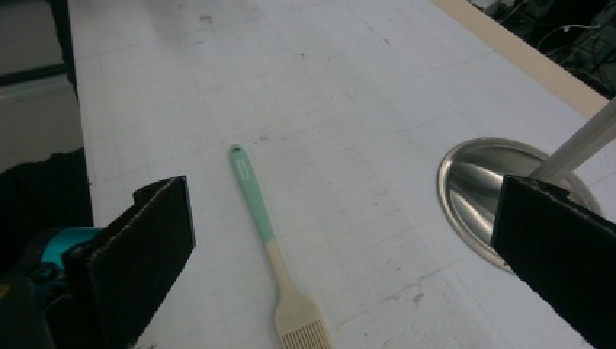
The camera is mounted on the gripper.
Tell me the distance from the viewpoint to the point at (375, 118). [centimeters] around 34.2 centimeters
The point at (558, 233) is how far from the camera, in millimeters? around 70 millimeters
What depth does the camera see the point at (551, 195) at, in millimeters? around 73 millimeters
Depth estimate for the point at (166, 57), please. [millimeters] around 389 millimeters
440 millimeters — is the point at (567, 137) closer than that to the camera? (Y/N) Y
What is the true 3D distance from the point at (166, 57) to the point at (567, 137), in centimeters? around 46.9 centimeters
